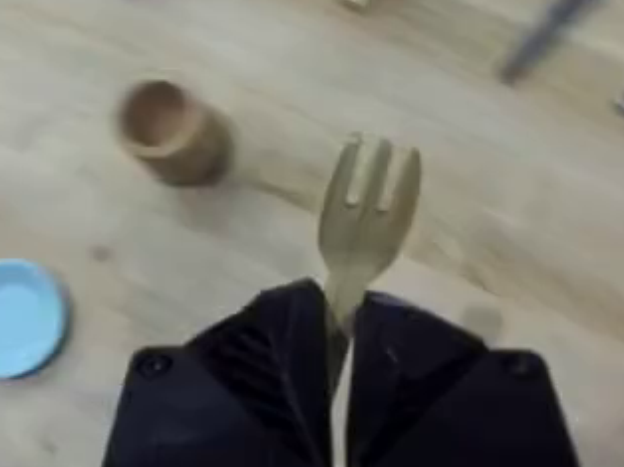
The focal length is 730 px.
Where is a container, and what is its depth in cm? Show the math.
Location: (171, 130)
Opposite edges: (123, 96), (224, 171)
Apparent size = sqrt((224 - 123)**2 + (171 - 96)**2) = 126 px
Real size ~ 8.1 cm
Depth = focal length * real size / apparent size = 730 * 8.1 / 126 = 46.9 cm
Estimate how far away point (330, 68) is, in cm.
51.0
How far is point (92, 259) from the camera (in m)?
0.49
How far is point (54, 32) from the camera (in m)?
0.53
